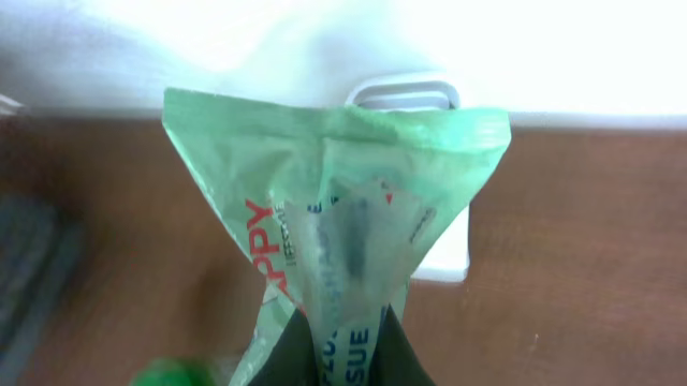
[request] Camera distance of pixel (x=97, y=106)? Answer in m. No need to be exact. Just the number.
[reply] 0.52
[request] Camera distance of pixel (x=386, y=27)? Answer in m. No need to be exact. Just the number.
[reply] 0.24
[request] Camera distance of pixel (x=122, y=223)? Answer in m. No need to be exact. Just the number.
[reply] 0.43
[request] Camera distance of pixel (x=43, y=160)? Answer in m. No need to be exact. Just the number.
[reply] 0.57
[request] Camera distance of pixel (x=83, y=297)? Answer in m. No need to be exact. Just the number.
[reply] 0.41
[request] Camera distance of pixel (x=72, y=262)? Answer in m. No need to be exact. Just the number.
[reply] 0.44
